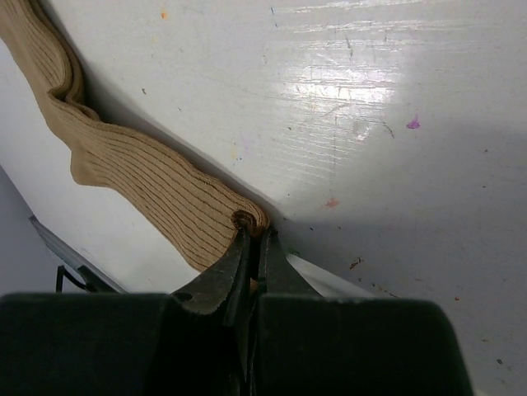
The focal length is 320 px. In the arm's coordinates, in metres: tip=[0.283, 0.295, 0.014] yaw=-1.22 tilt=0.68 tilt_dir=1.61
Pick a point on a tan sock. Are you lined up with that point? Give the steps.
Tan sock: at (189, 205)
Spot straight below the gripper: (264, 231)
Offset right in the picture ≈ -0.043 m
Offset up in the picture ≈ -0.002 m
Picture right, in the arm's axes = (cos(yaw), sin(yaw)) = (cos(-1.22), sin(-1.22)) = (0.344, -0.939)
Picture up, in the arm's axes = (-sin(yaw), cos(yaw)) = (0.939, 0.344)
Move = offset right × picture right + offset up × picture up = -0.043 × (0.344, -0.939) + (-0.002) × (0.939, 0.344) = (-0.017, 0.040) m
Target = tip + move = (0.283, 0.295) + (-0.017, 0.040) = (0.266, 0.335) m
Length of the move = √((-0.017)² + 0.040²) = 0.043 m
Lined up (within 0.02 m)? 0.043 ≥ 0.02, so no
